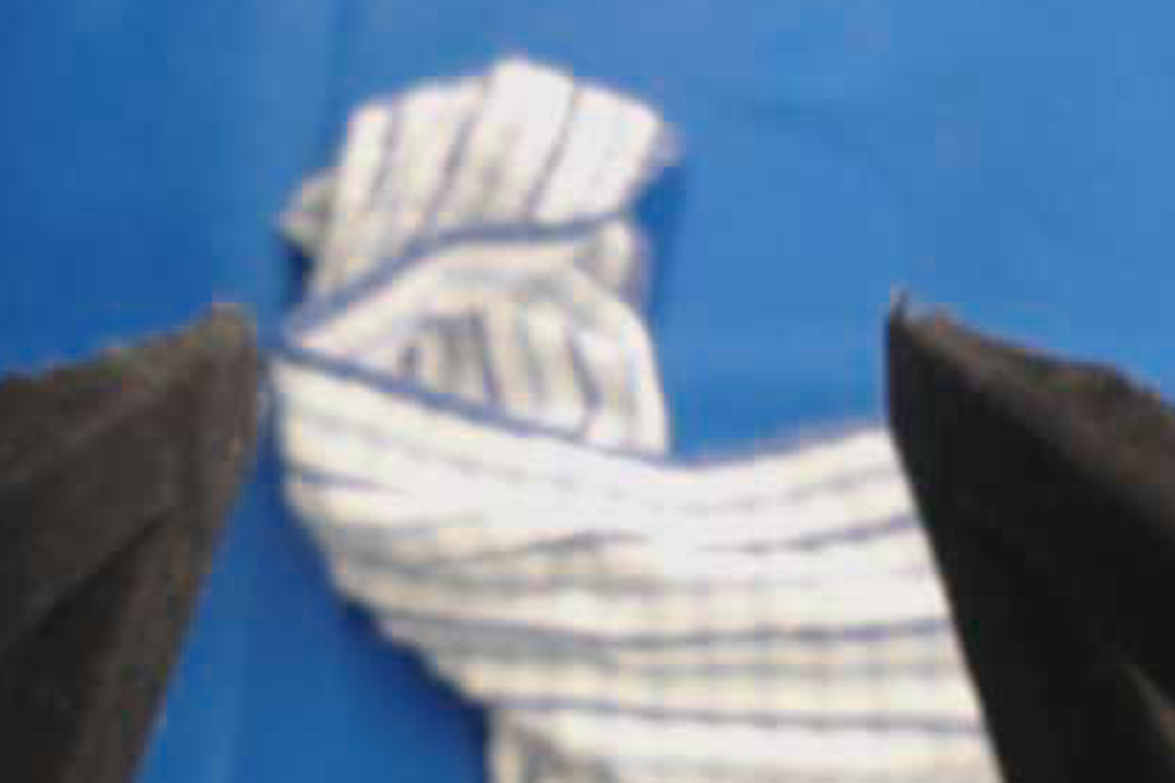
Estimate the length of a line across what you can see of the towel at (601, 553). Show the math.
Real span ≈ 12.3 cm
Edge pixels: (416, 656), (817, 435)
Span in pixels = √((817 − 416)² + (656 − 435)²) = 458 px
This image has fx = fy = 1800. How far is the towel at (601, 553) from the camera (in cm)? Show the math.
Depth = focal length × real span ÷ span in pixels = 1800 × 12.3 ÷ 458 = 48.3 cm
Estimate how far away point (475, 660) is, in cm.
45.7
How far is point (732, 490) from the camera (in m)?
0.484
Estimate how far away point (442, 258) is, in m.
0.499
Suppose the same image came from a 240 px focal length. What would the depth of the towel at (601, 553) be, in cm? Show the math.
Depth = focal length × real span ÷ span in pixels = 240 × 12.3 ÷ 458 = 6.4 cm
